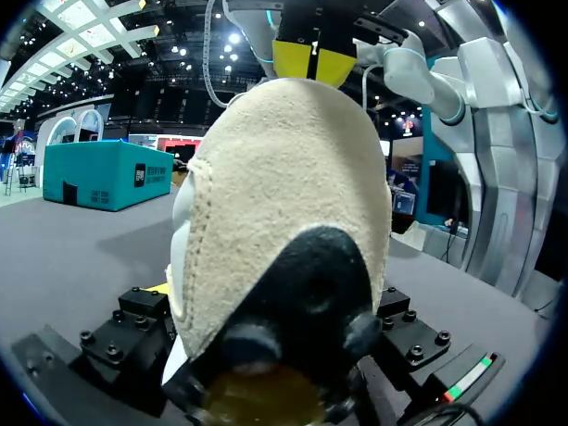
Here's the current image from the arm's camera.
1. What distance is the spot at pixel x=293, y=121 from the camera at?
2.1 in
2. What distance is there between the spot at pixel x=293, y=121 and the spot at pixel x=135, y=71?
273.8 in
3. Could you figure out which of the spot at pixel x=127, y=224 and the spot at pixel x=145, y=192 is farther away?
the spot at pixel x=145, y=192
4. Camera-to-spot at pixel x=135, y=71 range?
133.9 in
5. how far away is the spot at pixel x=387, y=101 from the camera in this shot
177.4 in
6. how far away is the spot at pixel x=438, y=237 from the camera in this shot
32.6 in
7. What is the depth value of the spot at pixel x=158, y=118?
162.7 in
